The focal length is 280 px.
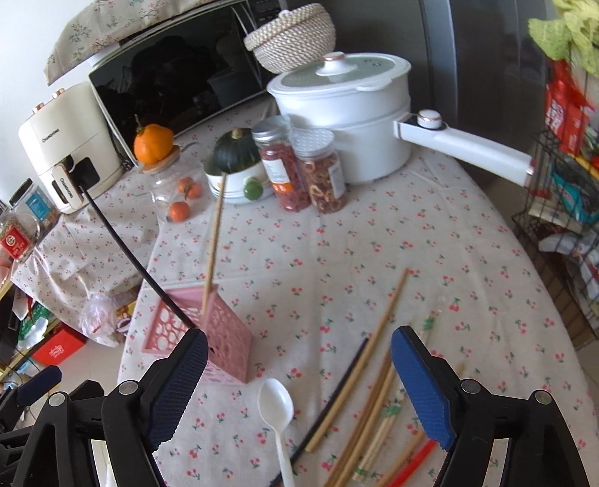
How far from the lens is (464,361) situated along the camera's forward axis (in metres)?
0.237

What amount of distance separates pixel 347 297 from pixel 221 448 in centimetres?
23.0

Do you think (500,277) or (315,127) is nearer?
(500,277)

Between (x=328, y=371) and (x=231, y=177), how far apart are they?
330 mm

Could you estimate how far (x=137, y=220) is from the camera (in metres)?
0.625

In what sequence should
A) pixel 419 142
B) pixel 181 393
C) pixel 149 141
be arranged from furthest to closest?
pixel 149 141
pixel 419 142
pixel 181 393

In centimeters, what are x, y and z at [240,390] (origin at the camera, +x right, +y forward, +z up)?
(-6.9, 28.2, -15.5)

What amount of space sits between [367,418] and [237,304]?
219 mm

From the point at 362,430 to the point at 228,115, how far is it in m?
0.686

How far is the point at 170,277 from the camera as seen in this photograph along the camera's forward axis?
427 millimetres

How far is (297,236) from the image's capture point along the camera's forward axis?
16.32 inches

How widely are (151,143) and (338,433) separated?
508mm

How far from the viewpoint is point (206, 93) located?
1.721ft

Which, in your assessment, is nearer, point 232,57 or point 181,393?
point 181,393

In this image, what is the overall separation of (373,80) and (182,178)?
1.259ft

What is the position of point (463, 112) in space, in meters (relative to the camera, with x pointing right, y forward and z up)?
(0.356, 0.485, 0.308)

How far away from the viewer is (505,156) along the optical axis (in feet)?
0.872

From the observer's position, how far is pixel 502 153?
26.9cm

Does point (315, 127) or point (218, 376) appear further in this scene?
point (315, 127)

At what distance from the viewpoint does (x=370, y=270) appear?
0.345m

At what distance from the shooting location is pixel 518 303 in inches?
9.84

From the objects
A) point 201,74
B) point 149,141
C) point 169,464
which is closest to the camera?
point 169,464

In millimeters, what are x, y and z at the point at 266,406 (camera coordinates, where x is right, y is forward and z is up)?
(-37, 261, -161)
